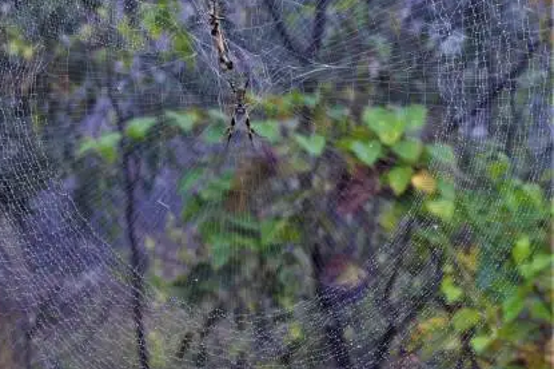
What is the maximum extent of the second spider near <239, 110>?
~0.07 m
